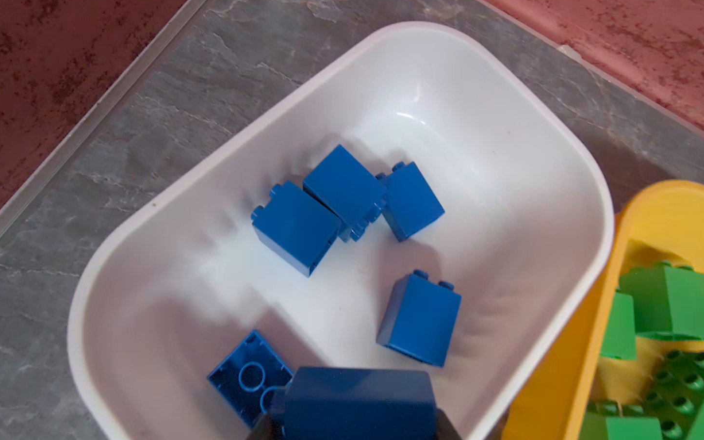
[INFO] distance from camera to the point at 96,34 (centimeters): 25.2
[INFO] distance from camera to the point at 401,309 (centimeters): 17.4
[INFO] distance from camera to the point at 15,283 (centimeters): 18.4
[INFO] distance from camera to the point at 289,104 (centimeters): 16.5
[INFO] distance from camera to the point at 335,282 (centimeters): 20.5
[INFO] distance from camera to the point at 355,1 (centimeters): 27.7
